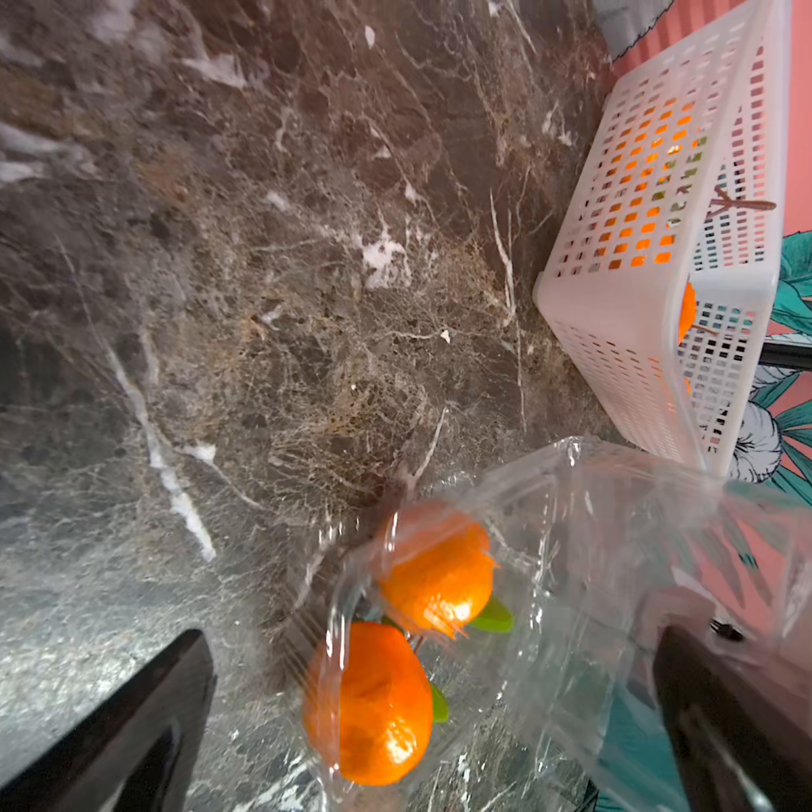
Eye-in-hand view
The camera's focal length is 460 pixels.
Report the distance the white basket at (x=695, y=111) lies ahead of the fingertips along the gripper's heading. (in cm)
About 25.0 cm.
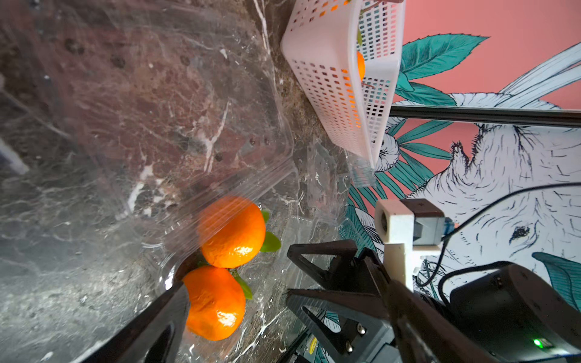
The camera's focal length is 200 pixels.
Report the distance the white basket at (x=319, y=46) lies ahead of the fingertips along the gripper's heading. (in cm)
About 18.6 cm.
